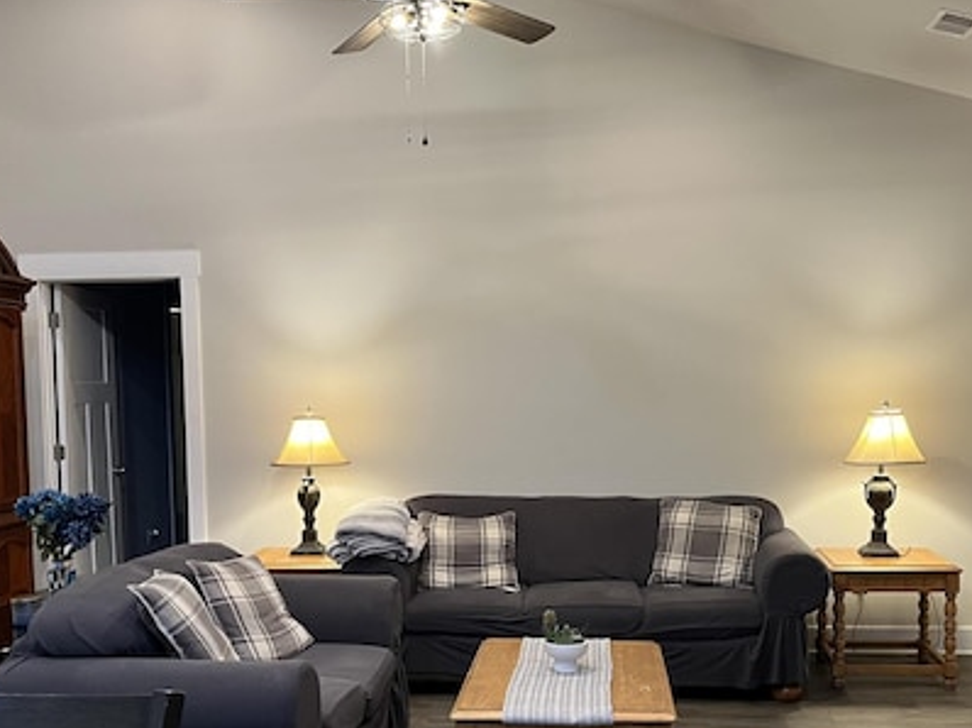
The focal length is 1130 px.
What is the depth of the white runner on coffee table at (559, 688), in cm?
354.8
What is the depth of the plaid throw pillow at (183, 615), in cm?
335.9
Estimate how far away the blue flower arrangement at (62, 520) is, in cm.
381.6
